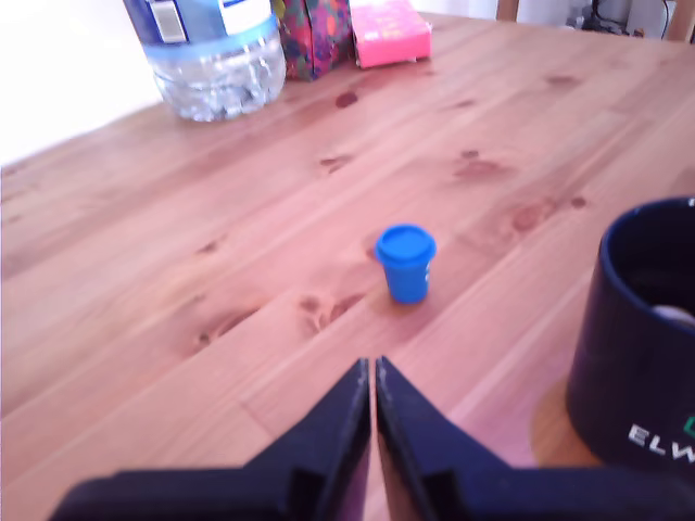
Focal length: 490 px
How far does point (x=401, y=73) lie from the point of view of this shot?

approximately 60.1 cm

How much further from the lens than point (x=373, y=505) is point (x=579, y=323)?

approximately 5.9 cm

Which is further into the scene, point (x=321, y=161) or point (x=81, y=140)?

point (x=81, y=140)

Please compare point (x=133, y=76) and point (x=395, y=290) and say which is nearer to the camera.

point (x=395, y=290)

Report the point-to-point distance between point (x=133, y=76) and point (x=579, y=323).

approximately 56.9 cm

